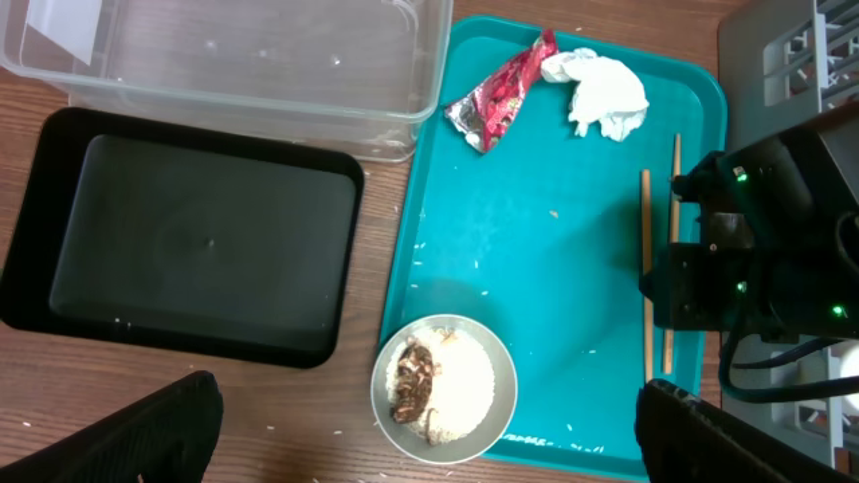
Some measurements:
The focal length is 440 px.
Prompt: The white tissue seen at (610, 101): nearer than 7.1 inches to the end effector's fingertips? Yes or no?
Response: No

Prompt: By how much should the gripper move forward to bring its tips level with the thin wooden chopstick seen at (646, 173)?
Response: 35.5 centimeters

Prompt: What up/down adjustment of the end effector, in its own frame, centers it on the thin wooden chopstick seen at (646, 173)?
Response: 5.8 centimeters down

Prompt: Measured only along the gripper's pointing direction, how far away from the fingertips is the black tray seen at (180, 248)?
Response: 27.6 centimeters

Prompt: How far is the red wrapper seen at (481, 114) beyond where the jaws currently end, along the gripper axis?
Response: 34.6 centimeters

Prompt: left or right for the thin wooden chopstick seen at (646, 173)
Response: Right

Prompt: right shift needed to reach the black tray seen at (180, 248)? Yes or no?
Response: No

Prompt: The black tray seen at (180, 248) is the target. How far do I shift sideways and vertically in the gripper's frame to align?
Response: 22.5 centimeters left, then 10.4 centimeters down

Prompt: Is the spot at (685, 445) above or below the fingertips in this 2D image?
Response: Below

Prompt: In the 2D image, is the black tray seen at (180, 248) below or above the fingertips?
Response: Above

